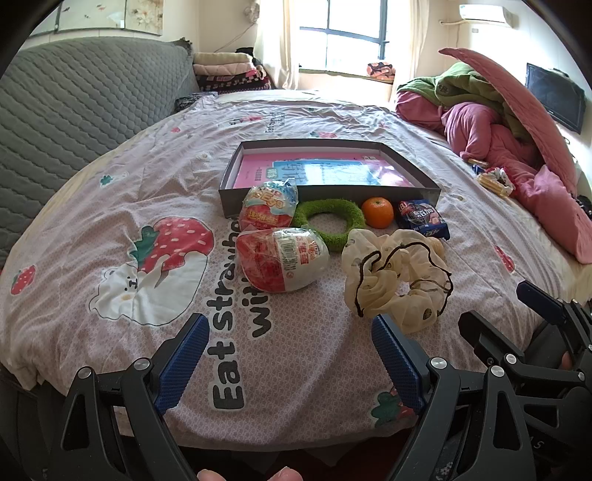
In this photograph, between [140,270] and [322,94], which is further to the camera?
[322,94]

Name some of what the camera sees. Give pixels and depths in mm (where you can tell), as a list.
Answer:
- strawberry-printed pink quilt (155,178): 355 mm
- grey quilted headboard (81,104)

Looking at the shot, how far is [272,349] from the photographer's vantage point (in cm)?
16.1

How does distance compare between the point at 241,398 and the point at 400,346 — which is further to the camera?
the point at 241,398

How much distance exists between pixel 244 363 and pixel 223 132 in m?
0.584

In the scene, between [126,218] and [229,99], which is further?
[229,99]

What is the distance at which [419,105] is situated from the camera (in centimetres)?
77.8

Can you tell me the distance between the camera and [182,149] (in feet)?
1.457

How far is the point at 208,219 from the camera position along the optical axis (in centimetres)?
25.8

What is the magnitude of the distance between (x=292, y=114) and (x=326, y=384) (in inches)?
31.30

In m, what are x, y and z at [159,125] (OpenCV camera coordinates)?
(-0.521, -0.504, 0.681)

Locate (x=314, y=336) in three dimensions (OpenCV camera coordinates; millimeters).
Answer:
(17, 63, 166)

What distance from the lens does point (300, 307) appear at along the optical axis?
184 millimetres

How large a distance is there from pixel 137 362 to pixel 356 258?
0.134 metres

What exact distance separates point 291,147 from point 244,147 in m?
0.096

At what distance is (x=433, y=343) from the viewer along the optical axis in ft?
0.515

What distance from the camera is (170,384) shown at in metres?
0.065

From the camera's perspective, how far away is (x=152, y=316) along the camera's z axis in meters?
0.167
